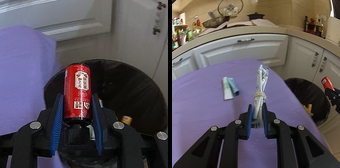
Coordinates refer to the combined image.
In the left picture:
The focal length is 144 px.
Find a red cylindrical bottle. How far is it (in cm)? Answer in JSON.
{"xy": [77, 92], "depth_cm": 11.3}
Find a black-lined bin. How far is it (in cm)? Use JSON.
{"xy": [143, 89], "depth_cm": 31.9}
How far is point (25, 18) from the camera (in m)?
0.588
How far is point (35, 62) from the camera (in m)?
0.264
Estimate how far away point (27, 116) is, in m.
0.173
